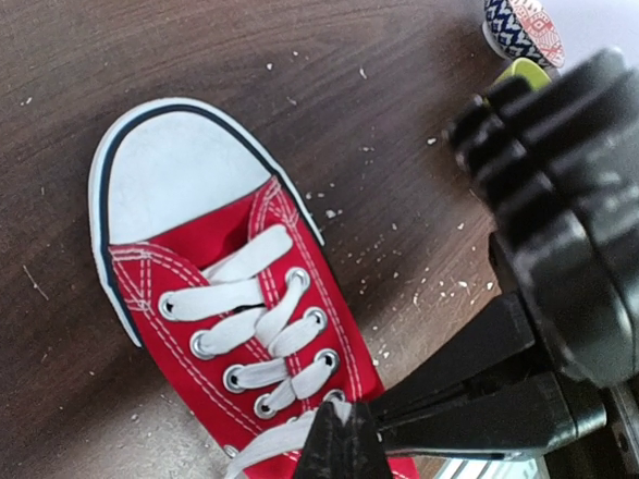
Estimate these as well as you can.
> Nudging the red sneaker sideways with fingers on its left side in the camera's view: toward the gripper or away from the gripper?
toward the gripper
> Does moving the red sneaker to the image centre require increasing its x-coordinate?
yes
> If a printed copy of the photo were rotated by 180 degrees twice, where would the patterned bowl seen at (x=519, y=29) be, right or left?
right
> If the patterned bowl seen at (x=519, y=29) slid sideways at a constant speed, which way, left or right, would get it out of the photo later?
left
